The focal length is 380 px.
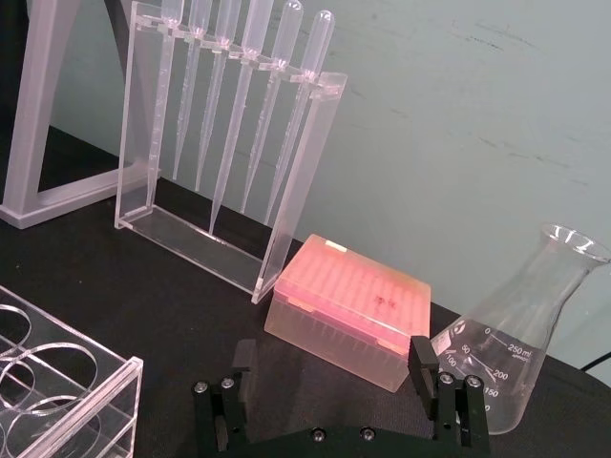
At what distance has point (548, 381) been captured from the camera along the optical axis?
1.115 feet

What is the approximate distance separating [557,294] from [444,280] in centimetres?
50.0

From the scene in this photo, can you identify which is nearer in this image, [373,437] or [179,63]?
[373,437]

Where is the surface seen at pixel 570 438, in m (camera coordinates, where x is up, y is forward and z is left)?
(-0.165, 0.295, -0.210)

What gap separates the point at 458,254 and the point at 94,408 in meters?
0.655

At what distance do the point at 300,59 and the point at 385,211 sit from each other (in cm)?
30.3

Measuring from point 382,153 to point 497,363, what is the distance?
459mm

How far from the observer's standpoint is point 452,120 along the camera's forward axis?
23.26 inches

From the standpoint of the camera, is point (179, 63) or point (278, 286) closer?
point (278, 286)

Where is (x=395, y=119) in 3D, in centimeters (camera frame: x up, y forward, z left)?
(18.2, 61.9, -15.0)

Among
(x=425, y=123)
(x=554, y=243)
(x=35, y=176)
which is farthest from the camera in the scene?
(x=425, y=123)

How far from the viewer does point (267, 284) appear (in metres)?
0.328

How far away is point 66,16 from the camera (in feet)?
0.865

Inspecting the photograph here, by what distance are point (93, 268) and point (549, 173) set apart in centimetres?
62.6

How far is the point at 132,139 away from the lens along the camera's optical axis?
30.9 cm

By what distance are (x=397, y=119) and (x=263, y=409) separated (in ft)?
1.686

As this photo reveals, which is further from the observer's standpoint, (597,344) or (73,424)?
(597,344)

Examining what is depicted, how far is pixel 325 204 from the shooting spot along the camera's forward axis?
2.395ft

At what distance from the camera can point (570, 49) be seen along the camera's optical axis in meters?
0.507

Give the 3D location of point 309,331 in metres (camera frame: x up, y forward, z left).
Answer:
(-0.076, 0.280, -0.004)

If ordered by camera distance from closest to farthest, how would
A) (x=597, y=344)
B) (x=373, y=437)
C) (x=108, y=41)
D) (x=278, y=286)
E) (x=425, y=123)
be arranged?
(x=373, y=437)
(x=278, y=286)
(x=425, y=123)
(x=597, y=344)
(x=108, y=41)

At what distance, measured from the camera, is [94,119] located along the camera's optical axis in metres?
0.830

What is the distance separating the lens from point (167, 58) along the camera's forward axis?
28.0cm
